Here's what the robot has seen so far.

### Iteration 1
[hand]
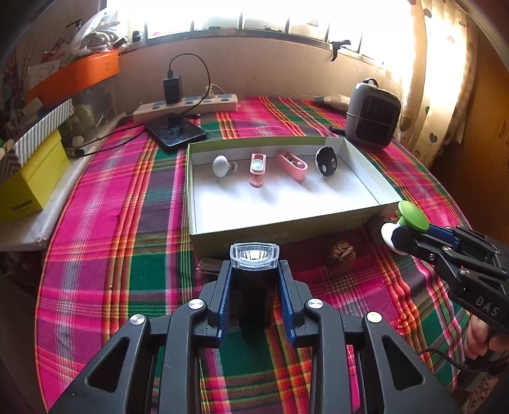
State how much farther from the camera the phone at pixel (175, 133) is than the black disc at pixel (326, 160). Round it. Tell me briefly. About 5 cm further away.
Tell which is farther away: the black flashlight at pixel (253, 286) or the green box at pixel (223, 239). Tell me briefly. Farther: the green box

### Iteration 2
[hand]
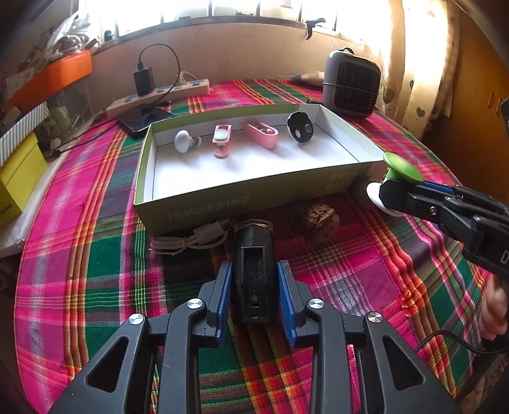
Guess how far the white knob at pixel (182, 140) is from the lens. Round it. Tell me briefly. Roughly 19 cm from the viewpoint.
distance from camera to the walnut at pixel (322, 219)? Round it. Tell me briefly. About 13 cm.

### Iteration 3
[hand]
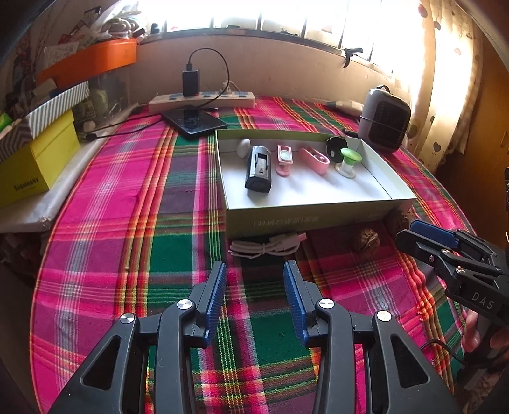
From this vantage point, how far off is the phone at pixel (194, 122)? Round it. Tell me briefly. Depth: 31 cm.
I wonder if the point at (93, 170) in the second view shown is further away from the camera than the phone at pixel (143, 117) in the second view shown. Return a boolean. false
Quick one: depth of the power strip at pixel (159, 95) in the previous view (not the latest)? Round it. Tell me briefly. 33 cm from the camera.

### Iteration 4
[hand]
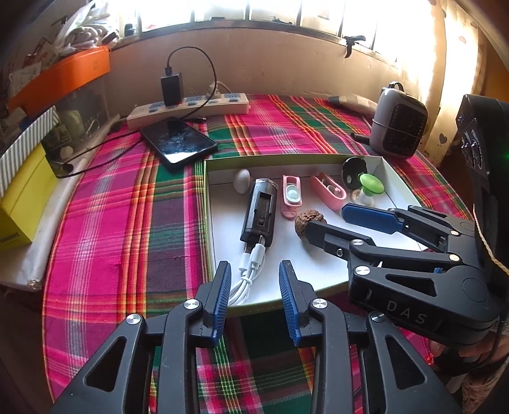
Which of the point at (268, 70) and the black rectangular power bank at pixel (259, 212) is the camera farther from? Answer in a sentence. My answer is the point at (268, 70).
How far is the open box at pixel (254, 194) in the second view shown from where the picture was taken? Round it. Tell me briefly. Roughly 14 cm from the viewpoint.
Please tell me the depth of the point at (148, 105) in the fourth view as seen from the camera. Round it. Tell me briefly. 34 cm.
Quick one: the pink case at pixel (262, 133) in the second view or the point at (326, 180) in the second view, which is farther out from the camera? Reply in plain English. Farther: the pink case at pixel (262, 133) in the second view
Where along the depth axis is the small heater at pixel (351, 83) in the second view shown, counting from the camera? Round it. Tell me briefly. Around 27 cm.
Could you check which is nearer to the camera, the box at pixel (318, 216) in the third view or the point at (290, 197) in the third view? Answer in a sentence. That would be the box at pixel (318, 216) in the third view.
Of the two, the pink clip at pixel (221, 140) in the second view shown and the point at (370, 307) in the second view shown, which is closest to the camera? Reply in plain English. The point at (370, 307) in the second view shown, by the look of it.
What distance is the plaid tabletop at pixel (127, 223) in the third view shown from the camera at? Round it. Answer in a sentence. I'd say 17 cm.
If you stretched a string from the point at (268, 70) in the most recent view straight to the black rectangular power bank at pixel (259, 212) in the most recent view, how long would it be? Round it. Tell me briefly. Just about 47 cm.
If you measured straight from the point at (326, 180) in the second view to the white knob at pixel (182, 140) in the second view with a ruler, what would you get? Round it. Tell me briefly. Best guess: 15 cm.
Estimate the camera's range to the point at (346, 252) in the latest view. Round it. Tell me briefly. Looks like 11 cm.
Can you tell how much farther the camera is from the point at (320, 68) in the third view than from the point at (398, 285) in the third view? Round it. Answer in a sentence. That's about 33 cm.
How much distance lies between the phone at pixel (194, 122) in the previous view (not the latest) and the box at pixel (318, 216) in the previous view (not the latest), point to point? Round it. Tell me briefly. approx 27 cm
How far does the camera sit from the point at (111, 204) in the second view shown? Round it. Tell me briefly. Looks like 16 cm.
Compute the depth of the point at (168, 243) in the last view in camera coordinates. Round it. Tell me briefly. Approximately 17 cm.
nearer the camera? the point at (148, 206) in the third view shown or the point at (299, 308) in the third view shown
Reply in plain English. The point at (299, 308) in the third view shown, by the look of it.
